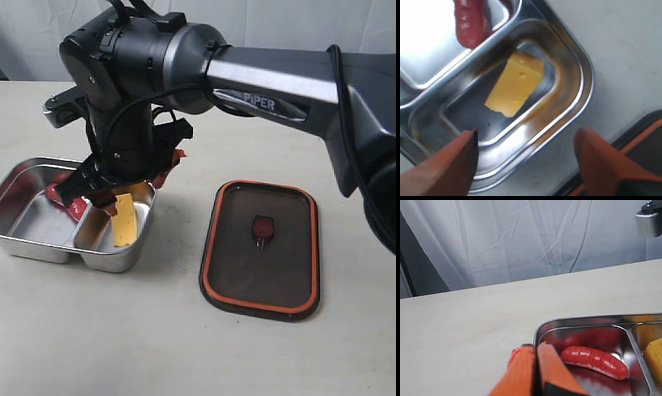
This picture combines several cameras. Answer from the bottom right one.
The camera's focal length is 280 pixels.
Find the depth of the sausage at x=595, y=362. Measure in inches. Maybe 15.1 inches.
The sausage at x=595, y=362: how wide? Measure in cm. It measures about 2.9 centimeters.
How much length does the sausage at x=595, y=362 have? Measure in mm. It measures roughly 95 millimeters.
